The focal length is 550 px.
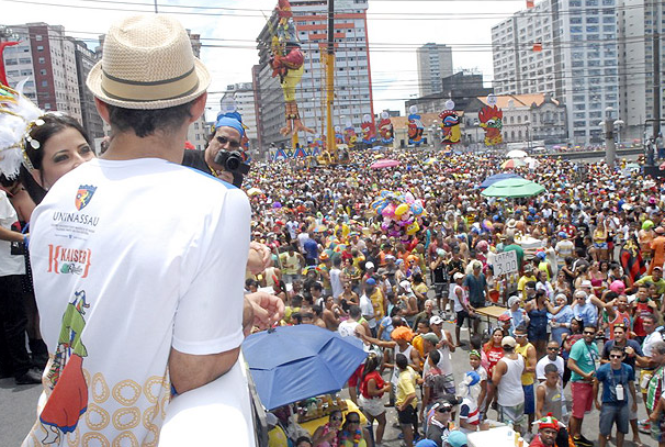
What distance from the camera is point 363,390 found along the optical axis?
25.3ft

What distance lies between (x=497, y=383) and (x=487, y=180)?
15.3 m

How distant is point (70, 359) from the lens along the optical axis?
1.06 m

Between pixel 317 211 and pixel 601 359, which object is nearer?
pixel 601 359

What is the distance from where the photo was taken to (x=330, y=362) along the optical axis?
6.80m

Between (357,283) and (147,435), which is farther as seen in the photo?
(357,283)

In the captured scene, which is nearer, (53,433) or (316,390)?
(53,433)

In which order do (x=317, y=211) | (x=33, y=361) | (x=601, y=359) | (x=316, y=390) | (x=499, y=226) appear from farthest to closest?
(x=317, y=211), (x=499, y=226), (x=601, y=359), (x=316, y=390), (x=33, y=361)

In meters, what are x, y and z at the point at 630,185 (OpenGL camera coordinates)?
(13.73, 1.77, -25.62)

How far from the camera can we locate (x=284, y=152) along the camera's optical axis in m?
74.6

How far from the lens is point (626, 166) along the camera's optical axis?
3355 centimetres

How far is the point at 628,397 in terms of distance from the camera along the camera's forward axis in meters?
7.25

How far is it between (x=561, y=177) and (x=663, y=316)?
73.2 feet

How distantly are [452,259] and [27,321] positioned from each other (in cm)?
969

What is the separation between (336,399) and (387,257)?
5.23 m

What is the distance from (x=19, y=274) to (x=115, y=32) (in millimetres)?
3373

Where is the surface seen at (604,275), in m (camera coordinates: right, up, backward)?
(5.52, -1.05, -11.27)

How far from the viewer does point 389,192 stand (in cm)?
1840

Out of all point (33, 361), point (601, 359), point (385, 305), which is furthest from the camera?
point (385, 305)

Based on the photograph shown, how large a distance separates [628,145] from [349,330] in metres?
84.4

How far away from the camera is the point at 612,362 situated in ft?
24.0

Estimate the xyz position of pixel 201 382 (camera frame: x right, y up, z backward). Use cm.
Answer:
(-24, -29, -99)

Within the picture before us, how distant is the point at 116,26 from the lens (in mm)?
1186
